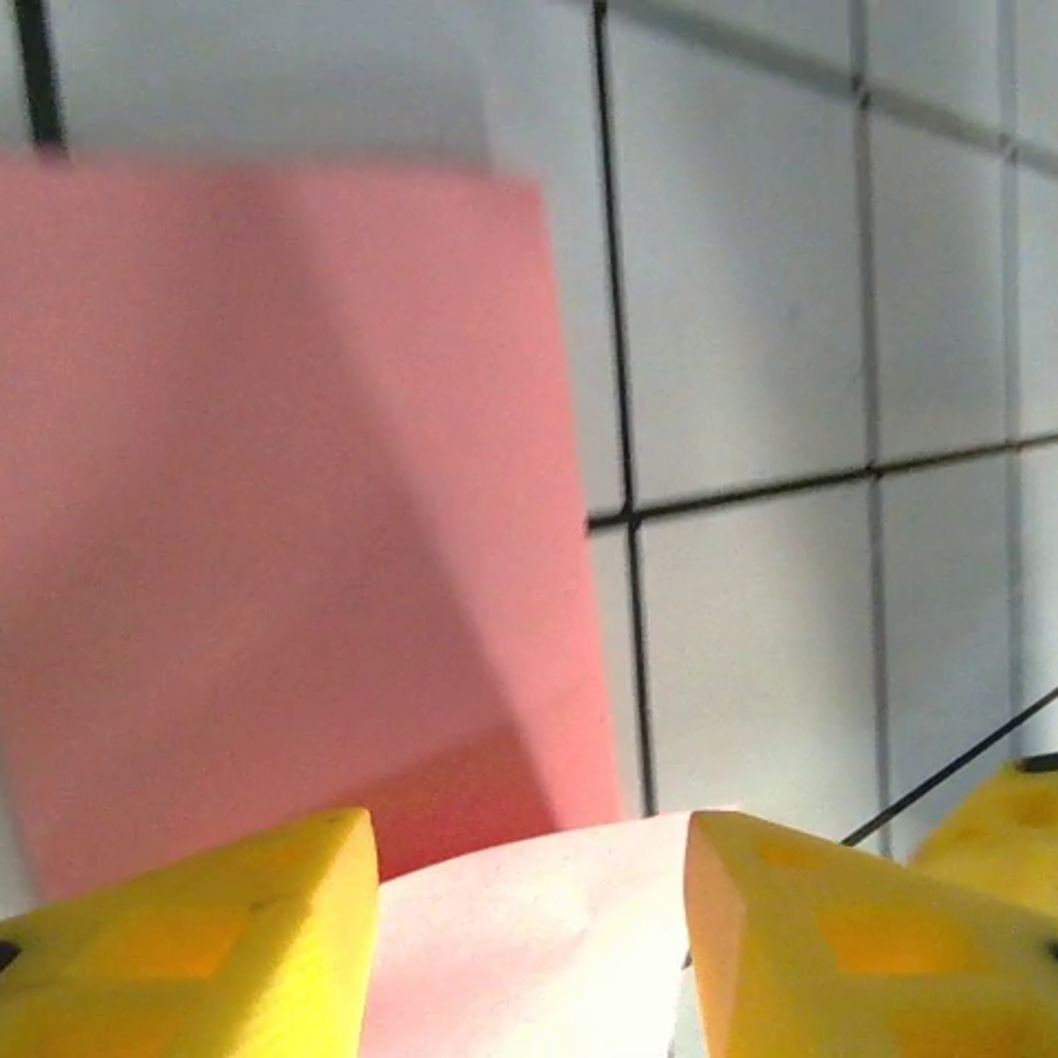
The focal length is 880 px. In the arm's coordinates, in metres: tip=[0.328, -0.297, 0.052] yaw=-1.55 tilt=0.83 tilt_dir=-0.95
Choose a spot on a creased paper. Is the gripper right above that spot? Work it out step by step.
Creased paper: at (256, 488)
Spot straight below the gripper: (303, 752)
Gap right in the image ≈ -0.007 m
Gap up in the image ≈ 0.040 m
Image right, in the arm's axes = (cos(yaw), sin(yaw)) = (cos(-1.55), sin(-1.55)) = (0.021, -1.000)
Image up, in the arm's axes = (-sin(yaw), cos(yaw)) = (1.000, 0.021)
Move = gap right * image right + gap up * image up = -0.007 * (0.021, -1.000) + 0.040 * (1.000, 0.021) = (0.040, 0.008) m
New position = tip + move = (0.328, -0.297) + (0.040, 0.008) = (0.368, -0.289) m
Distance to move = sqrt(0.040^2 + 0.008^2) = 0.041 m
Lined up (within 0.02 m)? 0.041 >= 0.02, so no
